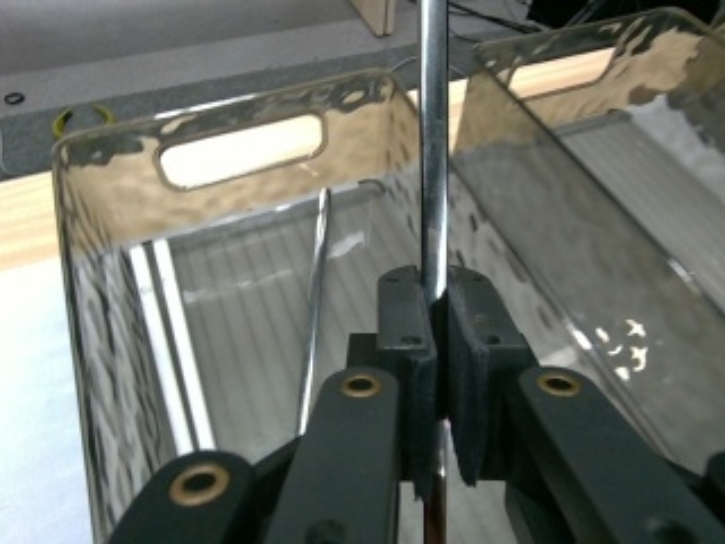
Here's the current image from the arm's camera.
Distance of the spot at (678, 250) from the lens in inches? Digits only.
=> 11.1
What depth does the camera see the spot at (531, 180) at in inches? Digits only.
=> 9.7
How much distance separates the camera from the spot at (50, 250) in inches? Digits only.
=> 11.5
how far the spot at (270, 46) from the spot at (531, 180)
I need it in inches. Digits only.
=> 60.7
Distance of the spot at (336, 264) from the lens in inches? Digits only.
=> 10.5
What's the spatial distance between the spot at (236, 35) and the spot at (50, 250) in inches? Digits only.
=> 60.6
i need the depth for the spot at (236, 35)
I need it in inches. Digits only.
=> 63.5
